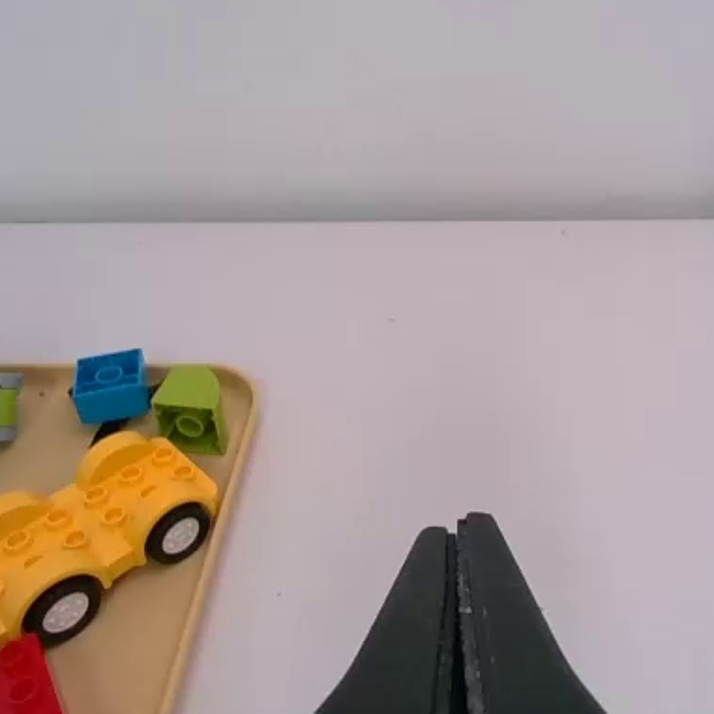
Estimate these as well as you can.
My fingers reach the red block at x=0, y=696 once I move 14.8 centimeters to the left, 14.9 centimeters down and 8.5 centimeters forward.
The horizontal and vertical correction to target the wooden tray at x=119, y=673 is 12.3 centimeters to the left and 16.8 centimeters down.
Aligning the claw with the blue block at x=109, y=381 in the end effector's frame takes 17.1 centimeters to the left and 12.5 centimeters down.
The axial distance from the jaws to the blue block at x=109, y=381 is 23.6 centimeters.
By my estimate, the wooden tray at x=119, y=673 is 26.5 centimeters from the camera.
